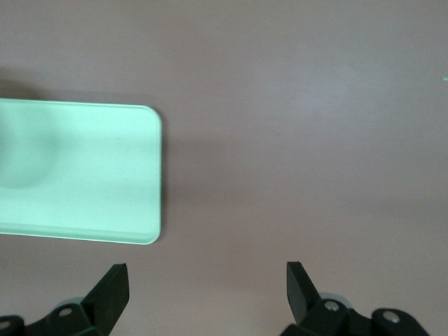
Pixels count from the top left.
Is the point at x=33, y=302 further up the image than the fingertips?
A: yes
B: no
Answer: B
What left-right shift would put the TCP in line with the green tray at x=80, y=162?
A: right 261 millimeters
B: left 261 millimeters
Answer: B
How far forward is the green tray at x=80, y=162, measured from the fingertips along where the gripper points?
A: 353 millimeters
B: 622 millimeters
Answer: A
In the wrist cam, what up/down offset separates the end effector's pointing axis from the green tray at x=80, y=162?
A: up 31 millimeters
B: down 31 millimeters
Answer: A
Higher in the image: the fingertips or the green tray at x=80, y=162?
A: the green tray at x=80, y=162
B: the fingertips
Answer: A
